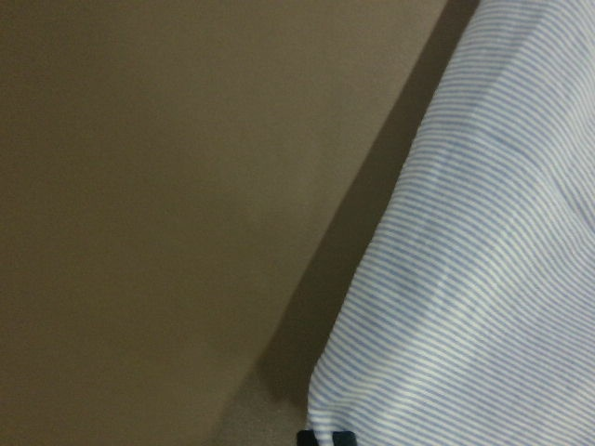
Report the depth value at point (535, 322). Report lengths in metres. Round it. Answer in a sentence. In camera coordinates, point (535, 322) has a depth of 0.17 m.
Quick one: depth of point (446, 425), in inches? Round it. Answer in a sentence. The range from the camera to point (446, 425) is 6 in.
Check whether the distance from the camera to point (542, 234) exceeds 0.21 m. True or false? false
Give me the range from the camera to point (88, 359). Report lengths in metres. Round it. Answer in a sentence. The camera is separated from point (88, 359) by 0.15 m.
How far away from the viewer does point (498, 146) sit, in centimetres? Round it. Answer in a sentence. The estimated depth of point (498, 146) from the camera is 15 cm.
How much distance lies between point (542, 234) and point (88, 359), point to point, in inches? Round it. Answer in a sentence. Going straight from point (542, 234) to point (88, 359) covers 7 in.
